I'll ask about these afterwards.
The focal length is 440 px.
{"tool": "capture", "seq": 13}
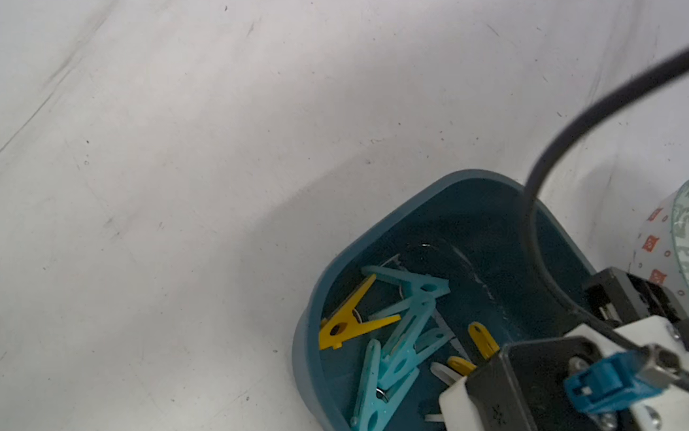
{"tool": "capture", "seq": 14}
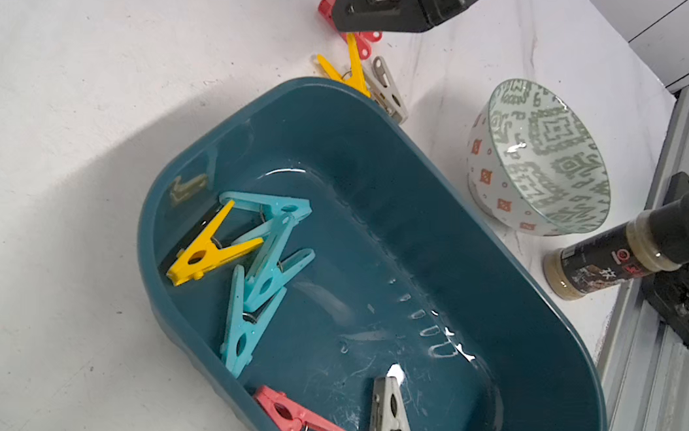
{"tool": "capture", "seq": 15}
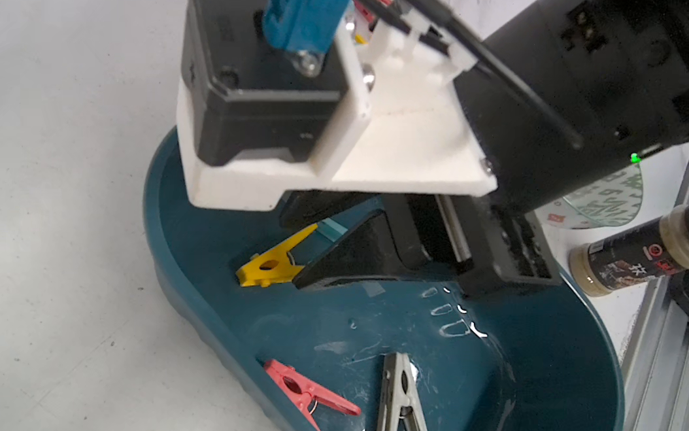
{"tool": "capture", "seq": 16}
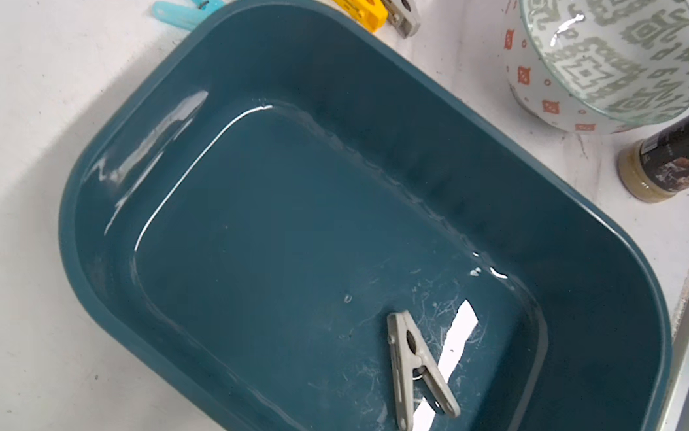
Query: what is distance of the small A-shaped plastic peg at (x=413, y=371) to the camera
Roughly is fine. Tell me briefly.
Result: About 0.23 meters.
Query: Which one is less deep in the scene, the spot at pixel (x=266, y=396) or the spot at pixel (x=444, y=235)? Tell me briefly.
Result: Closer: the spot at pixel (x=266, y=396)
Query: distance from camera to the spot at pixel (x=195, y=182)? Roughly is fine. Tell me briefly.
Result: Somewhere near 0.22 meters.
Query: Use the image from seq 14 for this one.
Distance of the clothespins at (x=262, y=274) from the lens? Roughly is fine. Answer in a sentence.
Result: It's about 0.23 meters away.
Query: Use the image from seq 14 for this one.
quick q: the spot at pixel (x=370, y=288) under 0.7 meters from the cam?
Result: Yes
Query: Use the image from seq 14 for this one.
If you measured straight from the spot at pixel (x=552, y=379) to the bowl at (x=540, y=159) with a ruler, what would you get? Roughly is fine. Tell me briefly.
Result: About 0.20 meters.
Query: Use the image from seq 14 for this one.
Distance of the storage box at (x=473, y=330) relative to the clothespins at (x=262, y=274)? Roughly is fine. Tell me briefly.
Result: About 0.15 meters apart.
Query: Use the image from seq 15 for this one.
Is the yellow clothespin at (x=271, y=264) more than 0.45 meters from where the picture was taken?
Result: No
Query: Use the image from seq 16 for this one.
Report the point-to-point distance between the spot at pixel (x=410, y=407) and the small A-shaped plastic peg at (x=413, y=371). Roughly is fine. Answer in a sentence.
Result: It comes to 0.02 meters.
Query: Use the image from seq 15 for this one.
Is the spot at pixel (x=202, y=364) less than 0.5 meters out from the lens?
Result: Yes
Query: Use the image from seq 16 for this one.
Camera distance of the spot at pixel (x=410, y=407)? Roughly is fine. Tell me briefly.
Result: Roughly 0.22 meters from the viewpoint.
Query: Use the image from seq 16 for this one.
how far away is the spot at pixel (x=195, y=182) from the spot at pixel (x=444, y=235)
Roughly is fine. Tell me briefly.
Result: Roughly 0.14 meters in a straight line.
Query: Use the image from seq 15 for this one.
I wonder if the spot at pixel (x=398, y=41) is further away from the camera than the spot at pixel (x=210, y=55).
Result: Yes
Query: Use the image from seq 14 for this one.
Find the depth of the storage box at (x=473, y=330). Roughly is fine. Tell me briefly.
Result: Estimated at 0.30 meters.
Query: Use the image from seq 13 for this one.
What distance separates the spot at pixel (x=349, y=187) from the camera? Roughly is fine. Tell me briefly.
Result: Maybe 0.29 meters.
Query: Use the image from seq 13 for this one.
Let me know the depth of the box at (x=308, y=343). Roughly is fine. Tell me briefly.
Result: Roughly 0.18 meters.
